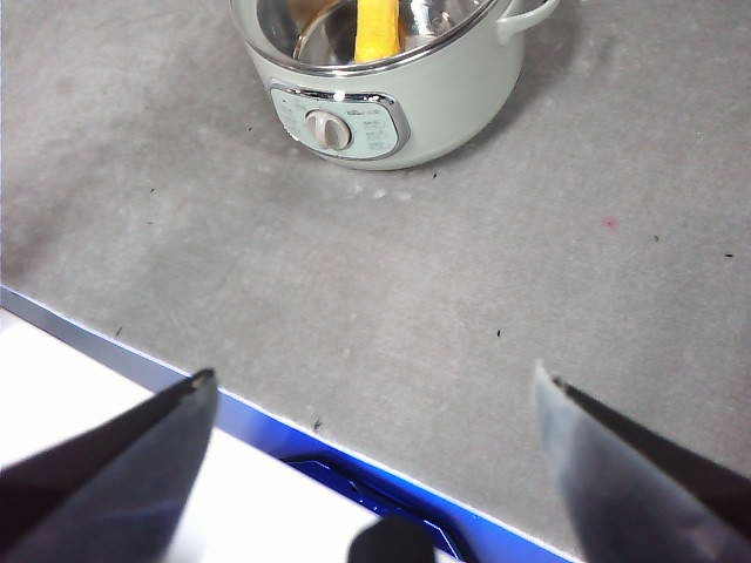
Query: Looking through the gripper camera, what's the vertical distance between the gripper's aim line and the pot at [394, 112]? Give it in inches. Answer in JSON. Positive means up.
Result: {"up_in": 1.8}
Query: What's the straight-line gap from fingertip to the corn? Give it in inches. Answer in JSON.
Result: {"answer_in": 16.1}
Query: State the lateral offset of the pot with respect to the gripper tips. Give it in inches. Answer in JSON. Positive means right.
Result: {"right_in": 0.3}
Query: Would a 5 inches advance of the TCP along its approach vector fall short of the pot? Answer in JSON.
Result: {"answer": true}
